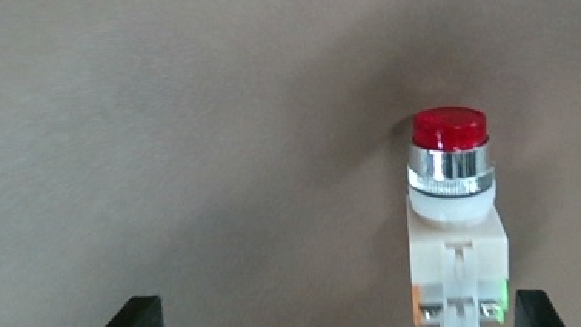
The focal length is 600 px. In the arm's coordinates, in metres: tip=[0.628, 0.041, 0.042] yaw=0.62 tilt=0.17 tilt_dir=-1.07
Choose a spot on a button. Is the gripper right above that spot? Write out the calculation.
Button: at (455, 227)
Where the gripper would land: (353, 218)
Gap right in the picture ≈ 0.033 m
Gap up in the picture ≈ 0.012 m
Picture right, in the arm's axes = (cos(yaw), sin(yaw)) = (cos(0.62), sin(0.62)) = (0.814, 0.581)
Picture up, in the arm's axes = (-sin(yaw), cos(yaw)) = (-0.581, 0.814)
Move = gap right × picture right + gap up × picture up = 0.033 × (0.814, 0.581) + 0.012 × (-0.581, 0.814) = (0.020, 0.029) m
Goal = tip + move = (0.628, 0.041) + (0.020, 0.029) = (0.648, 0.070) m
Distance to move = √(0.020² + 0.029²) = 0.035 m
Lined up (within 0.02 m)? 0.035 ≥ 0.02, so no
